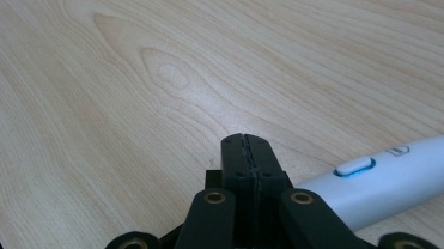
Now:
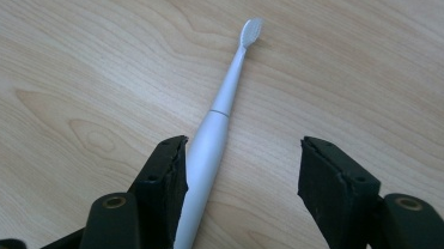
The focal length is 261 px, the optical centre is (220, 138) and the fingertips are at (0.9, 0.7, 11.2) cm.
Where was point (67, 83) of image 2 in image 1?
[149, 9]
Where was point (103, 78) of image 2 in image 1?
[191, 7]
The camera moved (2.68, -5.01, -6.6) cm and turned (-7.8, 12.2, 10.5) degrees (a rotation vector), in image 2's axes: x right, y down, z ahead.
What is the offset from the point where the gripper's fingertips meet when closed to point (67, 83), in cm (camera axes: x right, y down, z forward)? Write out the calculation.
Same point in image 1: (149, 9)
Lens distortion: small
Corrected for the turn = (149, 9) rotated by (7.8, -12.2, -10.5) degrees = (44, -31)
Shift in y = -31 - 83 = -114 px
Pixels from centre = -31 - 138 = -169 px
Depth = (focal length · move down - pixels from centre · move ahead) / shift = (261 · (-5.01) - (-169) · (-6.6)) / (-114) = (-1307.61 - 1115.4) / (-114) = -2423.01 / (-114) = 21.3 cm
Right of the camera ≈ -12.6 cm
Down from the camera ≈ -4.6 cm
Offset = (right, down, depth) - fingertips = (-12.6, -4.6, 21.3) - (0.9, 0.7, 11.2) = (-13.5, -5.3, 10.1) cm
Would closing now pinch that exact spot? no
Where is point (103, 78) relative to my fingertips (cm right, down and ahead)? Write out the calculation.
Same point in image 1: (191, 7)
Lens distortion: small
Corrected for the turn = (191, 7) rotated by (7.8, -12.2, -10.5) degrees = (96, -37)
Shift in y = -37 - 78 = -115 px
Pixels from centre = -37 - 138 = -175 px
Depth = (focal length · move down - pixels from centre · move ahead) / shift = (261 · (-5.01) - (-175) · (-6.6)) / (-115) = (-1307.61 - 1155) / (-115) = -2462.61 / (-115) = 21.4 cm
Right of the camera = (x - centre x) · depth / focal length = (103 - 220) · 21.4 / 261 = -9.6 cm
Down from the camera = (y - centre y) · depth / focal length = (78 - 138) · 21.4 / 261 = -4.9 cm
Offset = (right, down, depth) - fingertips = (-9.6, -4.9, 21.4) - (0.9, 0.7, 11.2) = (-10.5, -5.6, 10.2) cm
Would closing now pinch that exact spot? no
